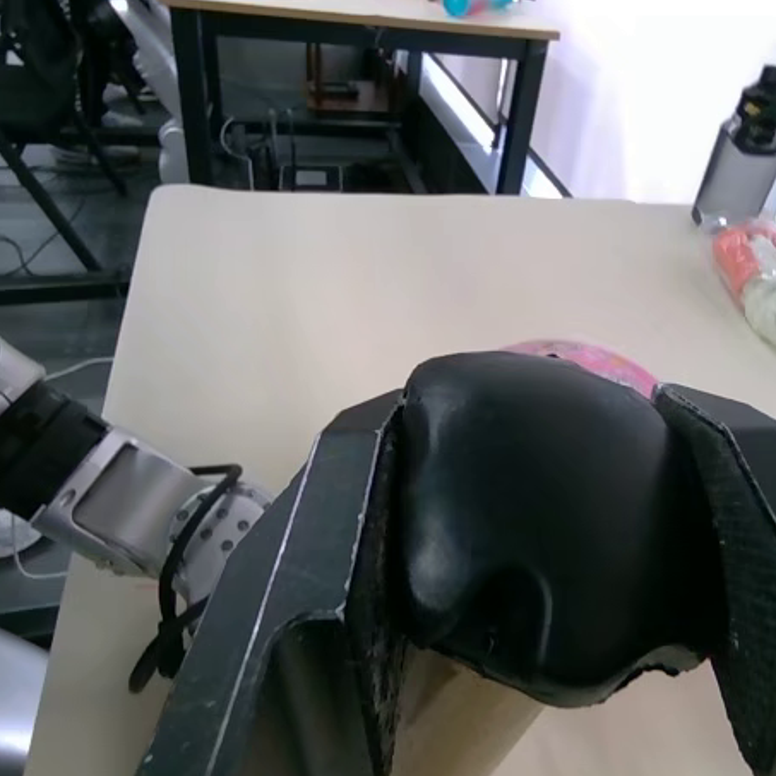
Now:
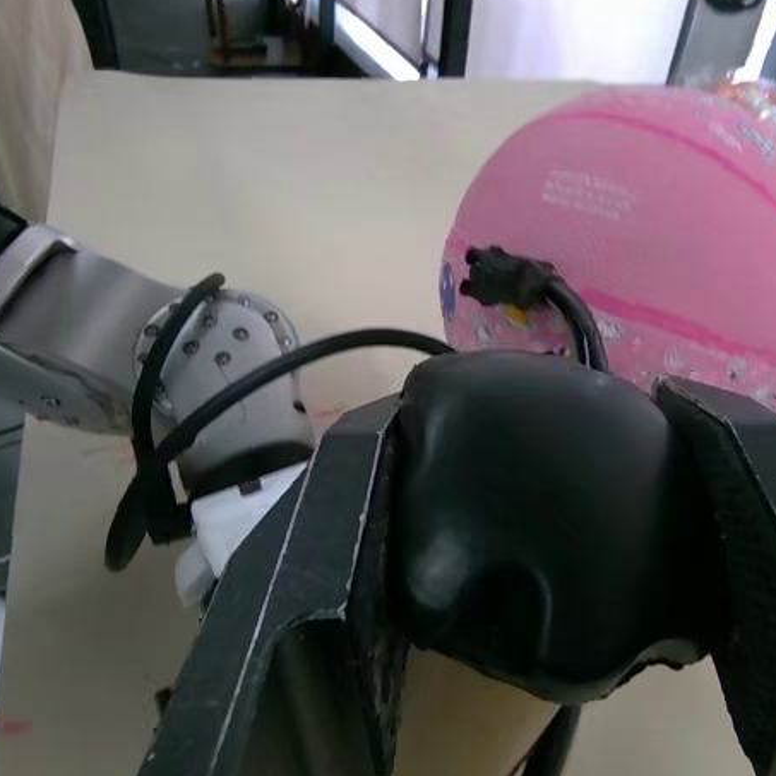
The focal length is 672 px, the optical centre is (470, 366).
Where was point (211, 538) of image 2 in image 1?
hidden
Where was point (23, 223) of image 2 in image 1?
[103, 431]
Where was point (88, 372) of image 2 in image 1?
[133, 548]
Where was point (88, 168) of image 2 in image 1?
[168, 290]
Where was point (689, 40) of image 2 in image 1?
[713, 179]
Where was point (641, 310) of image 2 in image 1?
hidden
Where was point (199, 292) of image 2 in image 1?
[221, 487]
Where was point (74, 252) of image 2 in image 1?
[136, 450]
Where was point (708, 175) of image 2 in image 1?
hidden
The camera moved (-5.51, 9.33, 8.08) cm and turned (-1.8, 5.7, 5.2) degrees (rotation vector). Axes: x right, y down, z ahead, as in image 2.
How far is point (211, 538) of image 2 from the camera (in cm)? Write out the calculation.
Match in image 1: hidden, so can't triangulate
Depth by eye ~ 18.1 cm
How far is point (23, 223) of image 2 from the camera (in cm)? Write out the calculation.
Match in image 1: (103, 431)
Lens distortion: small
With the camera's turn undone = (103, 431) rotated by (1.8, -5.7, -5.2) degrees = (20, 451)
Parallax in y = 451 - 223 = 228 px
Pixels from centre = 451 - 366 = 85 px
Depth = (focal length * move down - pixels from centre * move ahead) / parallax = (672 * 9.33 - 85 * 8.08) / 228 = (6269.76 - 686.8) / 228 = 5582.96 / 228 = 24.5 cm
